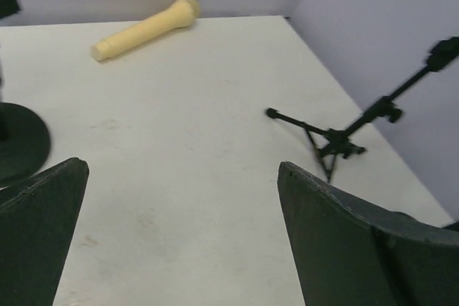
I need to move sideways to line up with the tripod stand at x=452, y=46, and the move is 277 mm right.
The tripod stand at x=452, y=46 has a depth from the camera of 339 mm.
